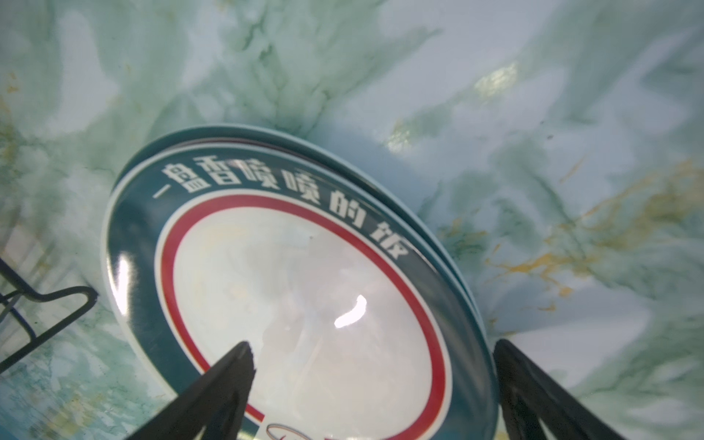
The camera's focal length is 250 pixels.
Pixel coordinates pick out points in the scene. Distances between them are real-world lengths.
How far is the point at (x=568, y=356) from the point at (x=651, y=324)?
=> Looks like 1.1 inches.
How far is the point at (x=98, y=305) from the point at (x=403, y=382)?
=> Looks like 8.9 inches.
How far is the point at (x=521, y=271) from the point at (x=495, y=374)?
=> Looks like 1.3 inches.
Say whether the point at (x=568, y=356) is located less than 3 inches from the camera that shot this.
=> No
